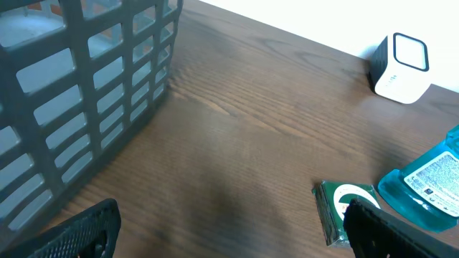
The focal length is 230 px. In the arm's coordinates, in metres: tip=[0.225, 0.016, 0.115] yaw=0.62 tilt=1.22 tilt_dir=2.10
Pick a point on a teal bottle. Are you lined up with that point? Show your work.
Teal bottle: at (418, 188)
Spot straight below the gripper: below the picture
Offset right in the picture ≈ 0.230 m
Offset up in the picture ≈ 0.084 m
Picture right, in the arm's axes = (cos(yaw), sin(yaw)) = (cos(0.62), sin(0.62)) = (0.814, 0.581)
Picture up, in the arm's axes = (-sin(yaw), cos(yaw)) = (-0.581, 0.814)
Move = offset right × picture right + offset up × picture up = 0.230 × (0.814, 0.581) + 0.084 × (-0.581, 0.814) = (0.138, 0.202) m
New position = tip + move = (0.225, 0.016) + (0.138, 0.202) = (0.363, 0.218) m
Length of the move = √(0.138² + 0.202²) = 0.245 m
Lined up (within 0.02 m)? 0.245 ≥ 0.02, so no
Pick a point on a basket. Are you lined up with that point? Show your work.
Basket: at (87, 49)
Spot straight below the gripper: below the picture
Offset right in the picture ≈ -0.080 m
Offset up in the picture ≈ 0.071 m
Picture right, in the arm's axes = (cos(yaw), sin(yaw)) = (cos(0.62), sin(0.62)) = (0.814, 0.581)
Picture up, in the arm's axes = (-sin(yaw), cos(yaw)) = (-0.581, 0.814)
Move = offset right × picture right + offset up × picture up = -0.080 × (0.814, 0.581) + 0.071 × (-0.581, 0.814) = (-0.106, 0.011) m
New position = tip + move = (0.225, 0.016) + (-0.106, 0.011) = (0.119, 0.027) m
Length of the move = √((-0.106)² + 0.011²) = 0.107 m
Lined up (within 0.02 m)? 0.107 ≥ 0.02, so no
